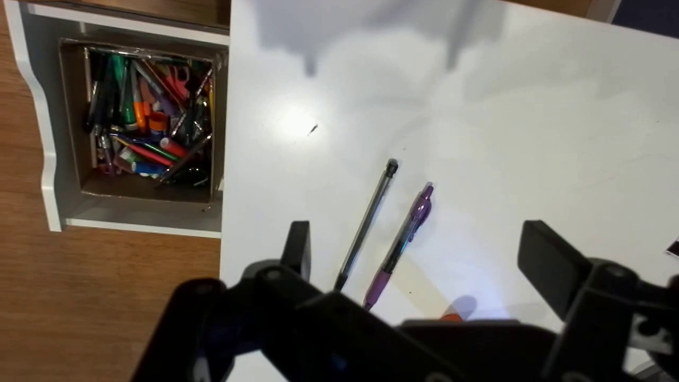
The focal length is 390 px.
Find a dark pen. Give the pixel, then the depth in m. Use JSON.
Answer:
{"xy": [366, 224], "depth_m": 0.331}

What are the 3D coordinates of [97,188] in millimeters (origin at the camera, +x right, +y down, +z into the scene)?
(-394, -9, 628)

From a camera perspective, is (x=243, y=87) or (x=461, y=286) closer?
(x=243, y=87)

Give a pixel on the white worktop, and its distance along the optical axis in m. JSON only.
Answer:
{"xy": [530, 159], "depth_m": 0.315}

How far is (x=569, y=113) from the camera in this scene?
0.977 feet

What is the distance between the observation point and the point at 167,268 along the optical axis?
4.079 feet

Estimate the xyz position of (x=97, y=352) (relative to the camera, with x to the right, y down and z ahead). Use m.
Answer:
(-0.861, 0.561, 1.372)

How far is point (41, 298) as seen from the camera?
124.5cm

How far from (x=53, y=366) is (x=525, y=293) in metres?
1.641

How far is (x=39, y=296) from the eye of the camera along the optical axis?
1.240 meters

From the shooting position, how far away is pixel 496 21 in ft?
0.868

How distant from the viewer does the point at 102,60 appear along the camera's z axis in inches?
22.73

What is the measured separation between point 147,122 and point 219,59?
166 millimetres

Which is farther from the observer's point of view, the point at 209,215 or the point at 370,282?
the point at 209,215

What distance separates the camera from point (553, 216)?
1.119 feet

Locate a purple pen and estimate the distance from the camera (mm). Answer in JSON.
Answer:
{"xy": [400, 247], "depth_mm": 339}

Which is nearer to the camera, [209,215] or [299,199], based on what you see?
[299,199]

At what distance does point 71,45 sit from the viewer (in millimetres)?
535

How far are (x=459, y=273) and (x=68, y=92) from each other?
57.6cm
